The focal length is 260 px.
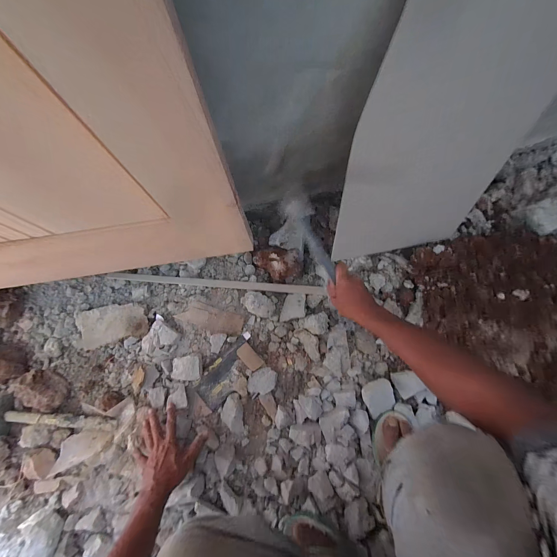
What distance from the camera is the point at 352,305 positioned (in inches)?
19.57

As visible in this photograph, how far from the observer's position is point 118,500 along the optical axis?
597mm

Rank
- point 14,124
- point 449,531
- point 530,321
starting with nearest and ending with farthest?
1. point 449,531
2. point 14,124
3. point 530,321

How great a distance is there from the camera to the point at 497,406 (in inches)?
12.24

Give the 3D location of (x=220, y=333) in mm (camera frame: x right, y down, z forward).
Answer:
(-144, 137, 656)

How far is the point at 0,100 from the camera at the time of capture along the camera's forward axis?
31.9 centimetres

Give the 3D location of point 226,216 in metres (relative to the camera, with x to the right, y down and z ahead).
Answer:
(-0.092, -0.110, 0.465)

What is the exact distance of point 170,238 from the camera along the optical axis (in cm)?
54.6

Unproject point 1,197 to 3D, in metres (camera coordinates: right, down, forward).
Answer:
(-0.376, -0.111, 0.358)

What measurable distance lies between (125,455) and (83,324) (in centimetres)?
33.1

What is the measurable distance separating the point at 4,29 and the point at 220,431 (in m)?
0.69

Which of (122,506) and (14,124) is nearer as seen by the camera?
(14,124)

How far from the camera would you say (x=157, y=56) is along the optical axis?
8.38 inches

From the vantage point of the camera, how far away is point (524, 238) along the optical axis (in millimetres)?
669

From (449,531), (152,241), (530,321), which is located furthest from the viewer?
(530,321)

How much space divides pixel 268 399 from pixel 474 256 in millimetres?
619

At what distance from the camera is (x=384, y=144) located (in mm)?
706

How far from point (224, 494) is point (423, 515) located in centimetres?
49.9

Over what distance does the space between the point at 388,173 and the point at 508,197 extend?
343 millimetres

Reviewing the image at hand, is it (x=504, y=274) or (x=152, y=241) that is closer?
(x=152, y=241)

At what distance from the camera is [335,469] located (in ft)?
1.93

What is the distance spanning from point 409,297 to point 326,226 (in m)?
0.30

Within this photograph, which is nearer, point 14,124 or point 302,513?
point 14,124
